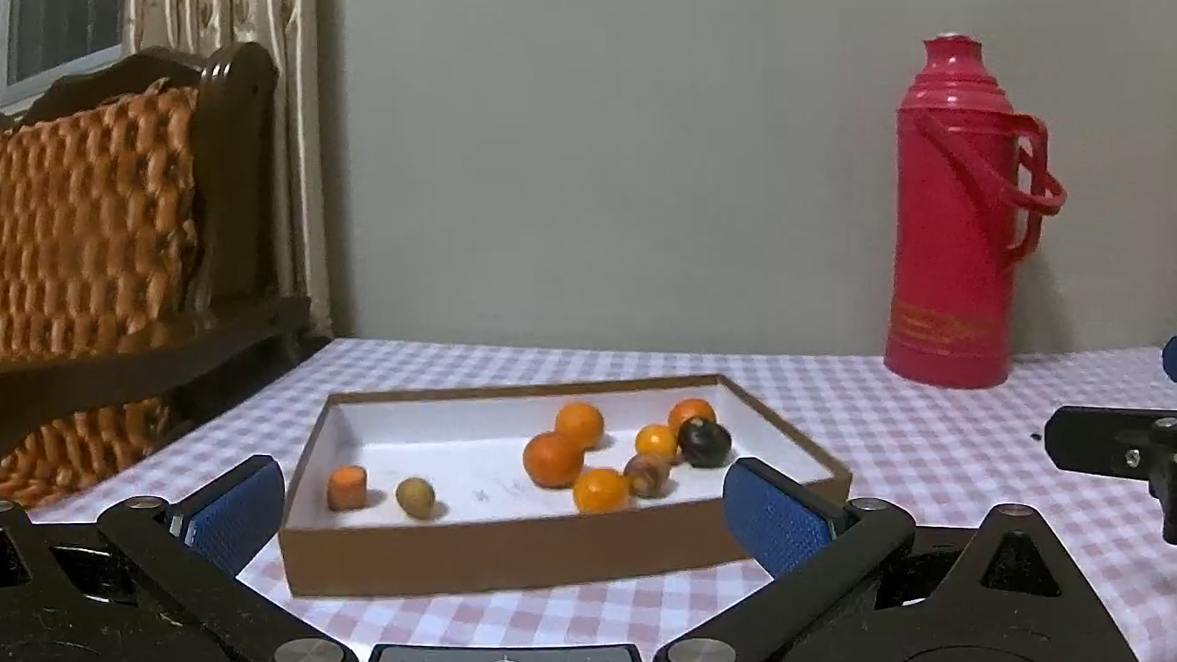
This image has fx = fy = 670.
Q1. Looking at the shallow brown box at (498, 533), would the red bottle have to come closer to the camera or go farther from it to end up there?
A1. Closer.

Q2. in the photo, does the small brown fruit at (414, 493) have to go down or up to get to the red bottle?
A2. Up.

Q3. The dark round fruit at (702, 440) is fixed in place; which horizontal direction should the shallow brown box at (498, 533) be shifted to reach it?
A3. Right.

